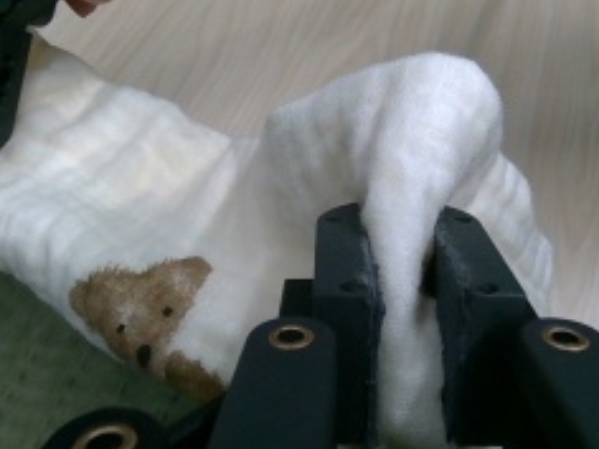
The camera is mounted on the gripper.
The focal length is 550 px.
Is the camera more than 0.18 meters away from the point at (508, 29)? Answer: Yes
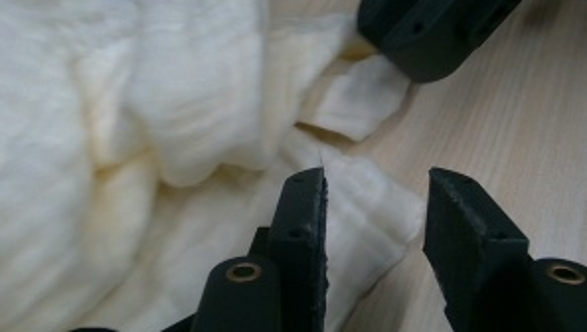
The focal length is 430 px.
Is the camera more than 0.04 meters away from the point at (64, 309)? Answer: Yes
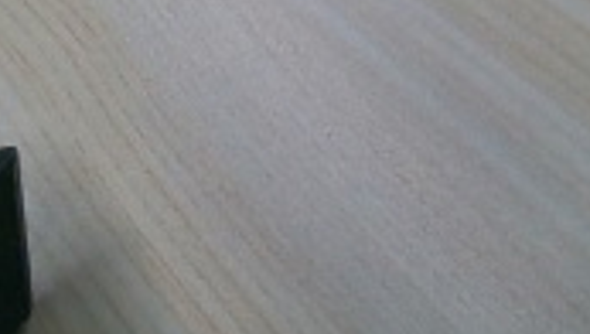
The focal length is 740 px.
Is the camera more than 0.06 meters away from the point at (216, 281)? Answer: Yes
